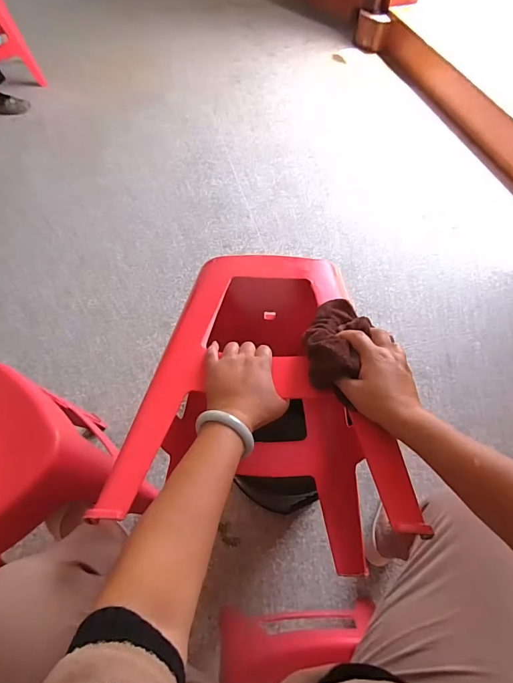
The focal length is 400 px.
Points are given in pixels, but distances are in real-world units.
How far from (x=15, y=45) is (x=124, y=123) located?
0.68m

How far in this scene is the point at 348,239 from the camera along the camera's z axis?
1660 mm

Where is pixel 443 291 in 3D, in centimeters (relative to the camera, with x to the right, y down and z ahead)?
(70.5, -19.0, 148.1)

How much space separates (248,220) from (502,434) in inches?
48.04

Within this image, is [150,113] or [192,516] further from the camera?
[150,113]

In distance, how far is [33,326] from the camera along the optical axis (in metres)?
1.44

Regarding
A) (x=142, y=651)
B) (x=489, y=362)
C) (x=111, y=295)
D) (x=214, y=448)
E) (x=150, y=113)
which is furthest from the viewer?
(x=150, y=113)

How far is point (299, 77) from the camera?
239.2cm

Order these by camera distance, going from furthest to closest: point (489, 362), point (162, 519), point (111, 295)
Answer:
1. point (111, 295)
2. point (489, 362)
3. point (162, 519)

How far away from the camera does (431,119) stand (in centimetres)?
213.5

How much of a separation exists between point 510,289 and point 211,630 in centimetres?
147.1

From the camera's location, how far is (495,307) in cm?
141.8

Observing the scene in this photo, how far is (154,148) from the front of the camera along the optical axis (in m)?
1.97

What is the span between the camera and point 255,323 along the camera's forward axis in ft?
2.71

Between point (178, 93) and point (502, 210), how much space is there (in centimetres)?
176.9

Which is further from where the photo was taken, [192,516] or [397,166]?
[397,166]

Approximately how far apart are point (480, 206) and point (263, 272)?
1429 millimetres

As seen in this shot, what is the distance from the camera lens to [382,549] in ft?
3.10

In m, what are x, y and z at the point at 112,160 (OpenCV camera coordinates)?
(-0.686, -0.866, 1.943)

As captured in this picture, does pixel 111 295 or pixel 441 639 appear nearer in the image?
pixel 441 639

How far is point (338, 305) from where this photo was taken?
24.65 inches

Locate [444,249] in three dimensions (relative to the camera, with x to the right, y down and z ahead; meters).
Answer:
(0.770, -0.376, 1.615)

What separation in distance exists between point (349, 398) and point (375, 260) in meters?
1.24
